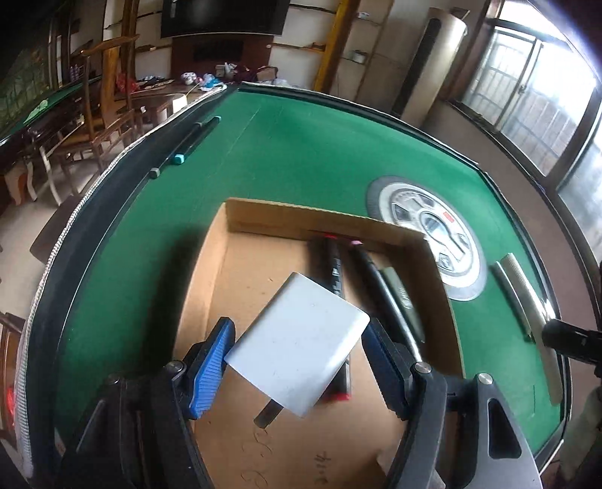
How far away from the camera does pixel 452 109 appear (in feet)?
4.40

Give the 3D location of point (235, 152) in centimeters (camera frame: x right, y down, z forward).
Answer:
(-8.9, -15.4, 29.8)

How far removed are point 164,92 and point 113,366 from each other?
2.25m

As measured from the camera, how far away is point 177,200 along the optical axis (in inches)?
8.91

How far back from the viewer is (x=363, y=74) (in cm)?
159.6

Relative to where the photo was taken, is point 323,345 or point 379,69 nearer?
point 323,345

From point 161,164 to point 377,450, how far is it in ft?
1.25

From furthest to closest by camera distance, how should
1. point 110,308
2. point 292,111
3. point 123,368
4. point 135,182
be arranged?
point 292,111 > point 135,182 > point 110,308 > point 123,368

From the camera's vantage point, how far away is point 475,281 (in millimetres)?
259

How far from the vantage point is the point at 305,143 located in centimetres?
35.1

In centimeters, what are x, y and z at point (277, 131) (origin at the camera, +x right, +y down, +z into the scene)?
(-3.6, -22.2, 35.8)

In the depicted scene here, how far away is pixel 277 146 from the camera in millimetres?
327

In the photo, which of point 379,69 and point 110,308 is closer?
point 110,308

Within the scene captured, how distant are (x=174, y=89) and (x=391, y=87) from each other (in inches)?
79.97

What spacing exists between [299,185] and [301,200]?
0.03 m

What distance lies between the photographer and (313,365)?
90 mm

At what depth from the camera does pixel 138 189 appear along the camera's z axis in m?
0.22

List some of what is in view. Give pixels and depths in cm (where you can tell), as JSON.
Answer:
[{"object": "white plug charger", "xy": [297, 344], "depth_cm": 9.5}, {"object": "pale tile rack", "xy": [527, 309]}, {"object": "shallow cardboard box", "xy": [324, 222], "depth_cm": 21.6}, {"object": "round dial panel", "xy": [429, 233]}]
